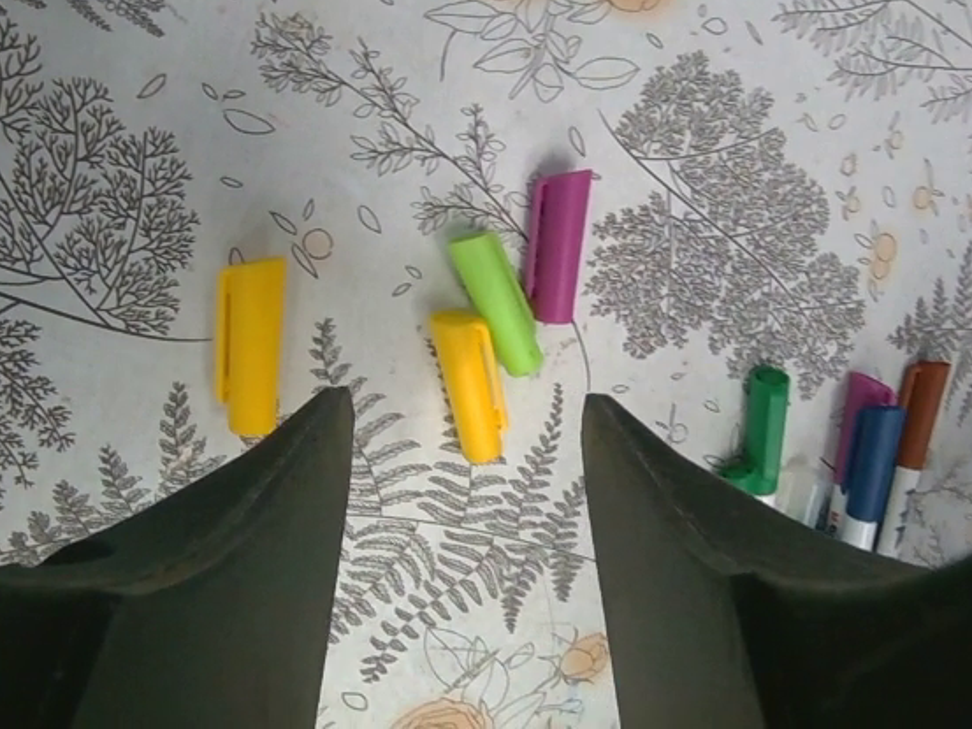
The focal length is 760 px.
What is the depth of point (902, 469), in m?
0.284
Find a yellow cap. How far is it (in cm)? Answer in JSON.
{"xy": [461, 332], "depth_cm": 19.2}
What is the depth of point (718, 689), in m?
0.065
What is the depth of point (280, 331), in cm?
17.5
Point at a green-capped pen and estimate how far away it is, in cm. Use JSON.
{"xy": [477, 253], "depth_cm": 18.8}
